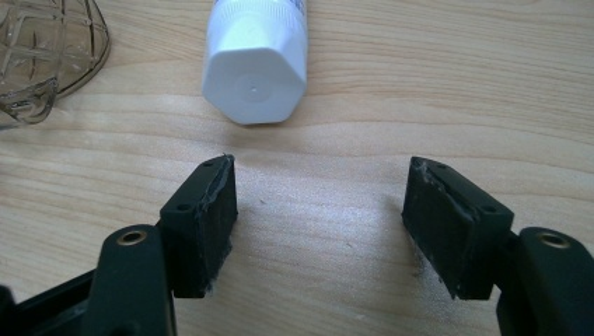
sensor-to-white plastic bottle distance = 0.092 meters.
